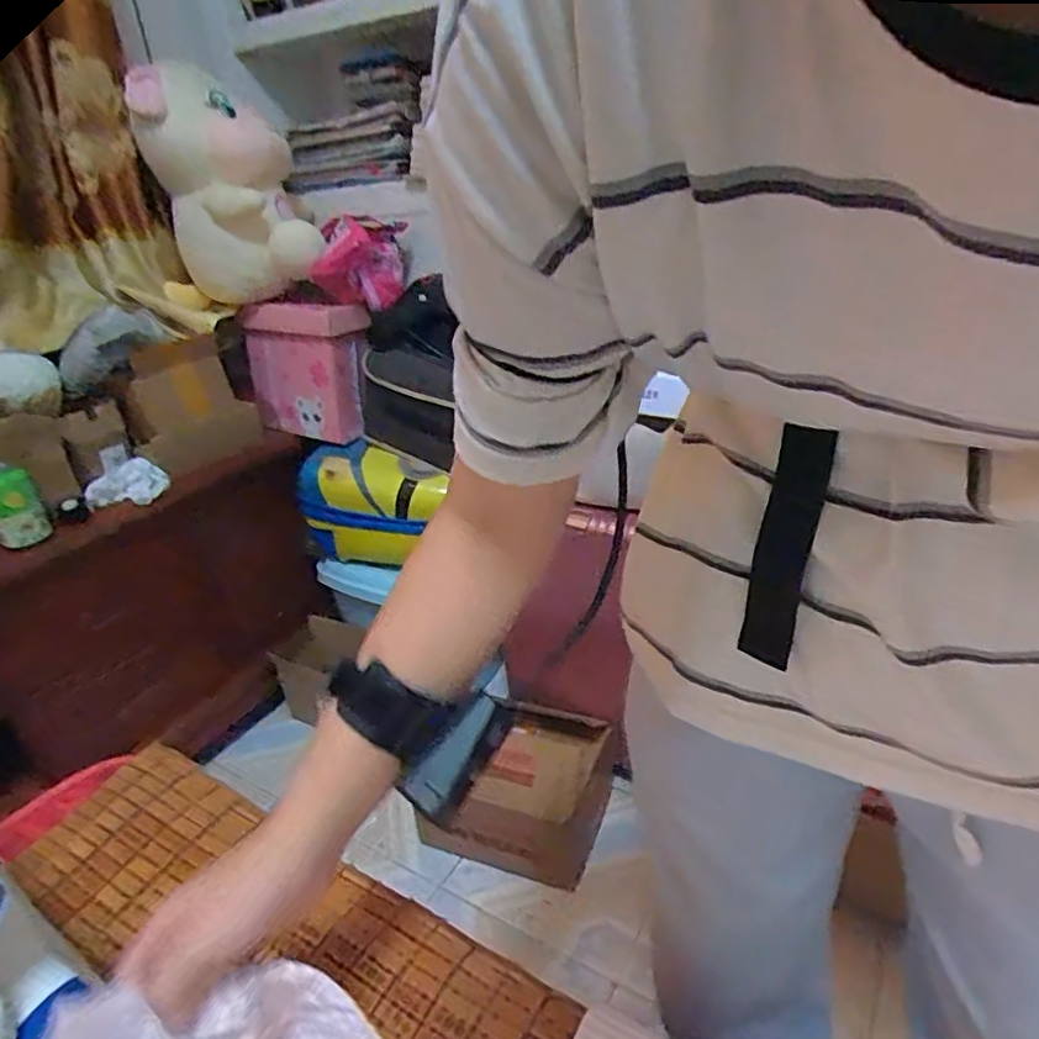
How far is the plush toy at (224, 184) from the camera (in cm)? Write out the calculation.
Opposite edges: (186, 62), (237, 307)
True span ~ 42.4 cm
Span in the image = sqrt((237 - 186)**2 + (307 - 62)**2) = 250 px
Focal length ~ 700 px
Depth = focal length * true span / span in the image = 700 * 42.4 / 250 = 118.7 cm
